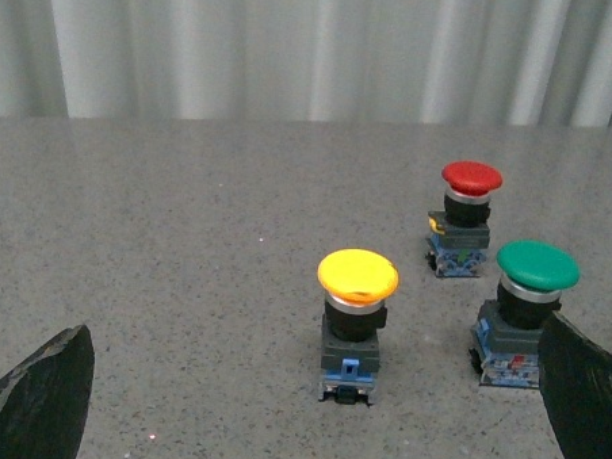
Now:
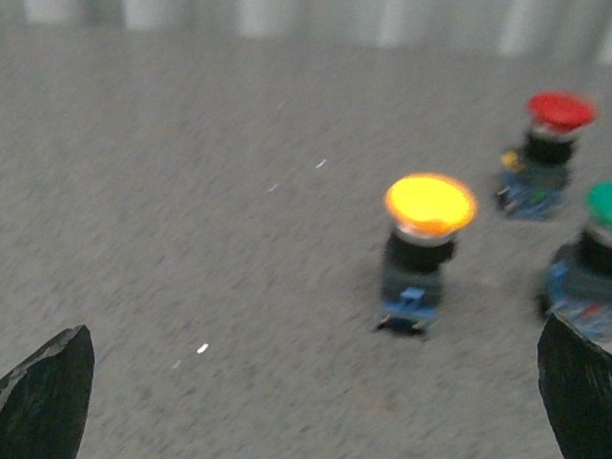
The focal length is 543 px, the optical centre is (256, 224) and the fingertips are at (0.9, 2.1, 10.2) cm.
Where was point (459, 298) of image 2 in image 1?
[400, 359]
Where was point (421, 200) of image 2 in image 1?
[349, 273]
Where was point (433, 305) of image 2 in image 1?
[374, 370]
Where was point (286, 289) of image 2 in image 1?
[234, 366]
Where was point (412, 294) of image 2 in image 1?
[351, 362]
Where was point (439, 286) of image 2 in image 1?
[378, 350]
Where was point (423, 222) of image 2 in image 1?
[352, 293]
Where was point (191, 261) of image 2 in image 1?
[139, 347]
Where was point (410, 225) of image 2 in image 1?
[341, 297]
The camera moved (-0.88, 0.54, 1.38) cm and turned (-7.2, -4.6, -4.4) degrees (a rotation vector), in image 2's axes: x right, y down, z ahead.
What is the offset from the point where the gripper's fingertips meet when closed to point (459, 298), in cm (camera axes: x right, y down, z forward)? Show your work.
Same point in image 1: (400, 359)
Lens distortion: small
Without the rotation = (400, 359) rotated by (7.2, 4.6, 4.4) degrees = (435, 303)
Shift in x = 435 - 459 = -24 px
Pixels from centre = 435 - 256 = 179 px
Depth = (focal length × move right - pixels from centre × move ahead) / shift = (543 × (-0.88) - 179 × 1.38) / (-24) = (-477.84 - 247.02) / (-24) = -724.86 / (-24) = 30.2 cm
Right of the camera = (x - centre x) × depth / focal length = (459 - 256) × 30.2 / 543 = 11.3 cm
Down from the camera = (y - centre y) × depth / focal length = (298 - 224) × 30.2 / 543 = 4.1 cm
Offset = (right, down, depth) - fingertips = (11.3, 4.1, 30.2) - (0.9, 2.1, 10.2) = (10.4, 2.0, 20.0) cm
Between the fingers? no
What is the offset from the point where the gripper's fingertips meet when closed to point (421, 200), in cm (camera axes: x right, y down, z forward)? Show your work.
Same point in image 1: (349, 273)
Lens distortion: small
Without the rotation = (349, 273) rotated by (7.2, 4.6, 4.4) degrees = (393, 214)
Shift in x = 393 - 421 = -28 px
Pixels from centre = 393 - 256 = 137 px
Depth = (focal length × move right - pixels from centre × move ahead) / shift = (543 × (-0.88) - 137 × 1.38) / (-28) = (-477.84 - 189.06) / (-28) = -666.9 / (-28) = 23.8 cm
Right of the camera = (x - centre x) × depth / focal length = (421 - 256) × 23.8 / 543 = 7.2 cm
Down from the camera = (y - centre y) × depth / focal length = (200 - 224) × 23.8 / 543 = -1.1 cm
Offset = (right, down, depth) - fingertips = (7.2, -1.1, 23.8) - (0.9, 2.1, 10.2) = (6.3, -3.2, 13.6) cm
Between the fingers? no
